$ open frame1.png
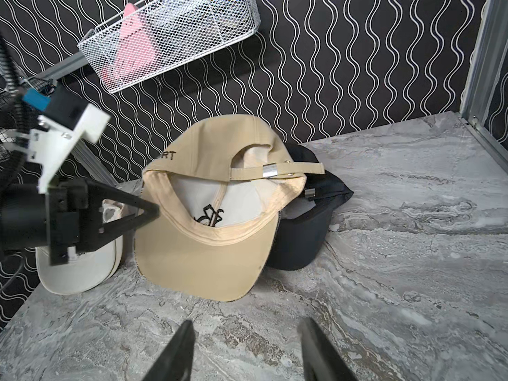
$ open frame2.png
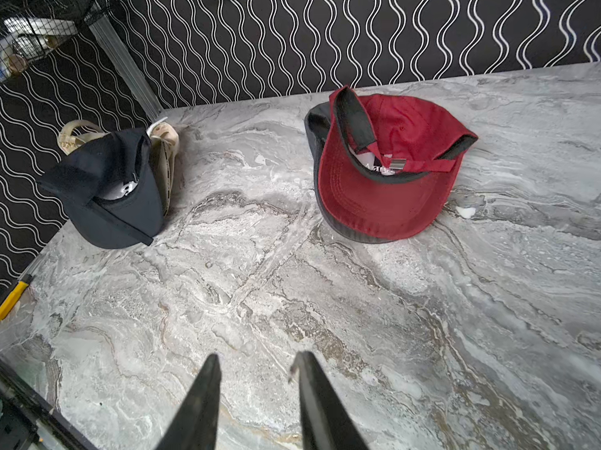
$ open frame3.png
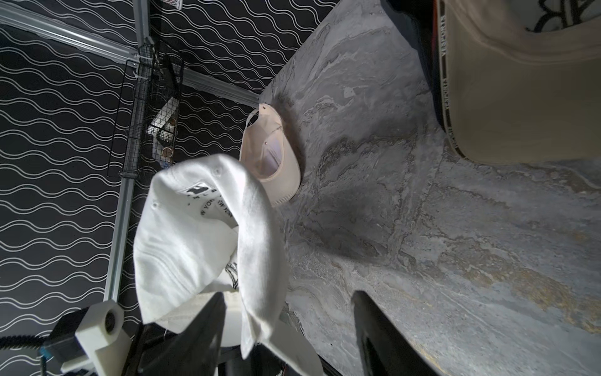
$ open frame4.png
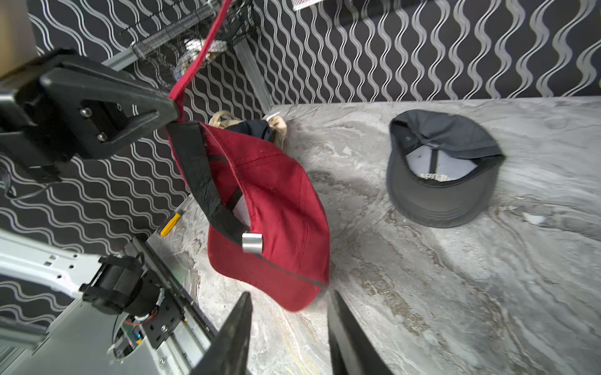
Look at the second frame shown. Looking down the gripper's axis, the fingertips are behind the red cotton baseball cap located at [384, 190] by 0.308 metres.
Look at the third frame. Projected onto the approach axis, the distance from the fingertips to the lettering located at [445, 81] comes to 0.106 metres.
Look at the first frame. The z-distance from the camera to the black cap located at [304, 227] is 0.408 metres.
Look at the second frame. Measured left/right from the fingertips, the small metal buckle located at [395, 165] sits 0.193 metres right.
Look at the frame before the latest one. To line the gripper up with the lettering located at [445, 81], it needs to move 0.111 metres right.
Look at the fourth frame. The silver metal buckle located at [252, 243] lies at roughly 0.237 metres from the camera.
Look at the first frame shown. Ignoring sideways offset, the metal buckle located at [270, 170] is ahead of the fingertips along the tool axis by 0.288 metres.
